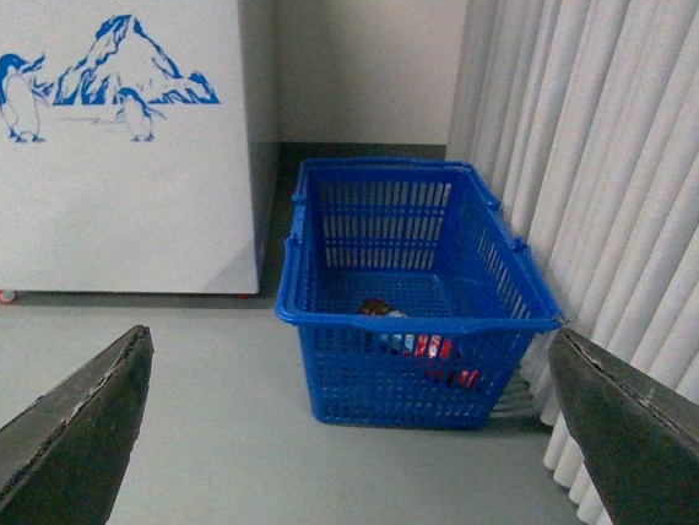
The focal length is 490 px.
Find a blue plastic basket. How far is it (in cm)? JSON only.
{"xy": [399, 371], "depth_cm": 66.6}
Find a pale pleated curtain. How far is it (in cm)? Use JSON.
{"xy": [601, 120], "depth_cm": 53.2}
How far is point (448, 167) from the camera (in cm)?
91.8
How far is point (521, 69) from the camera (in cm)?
73.0
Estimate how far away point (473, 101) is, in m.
0.94
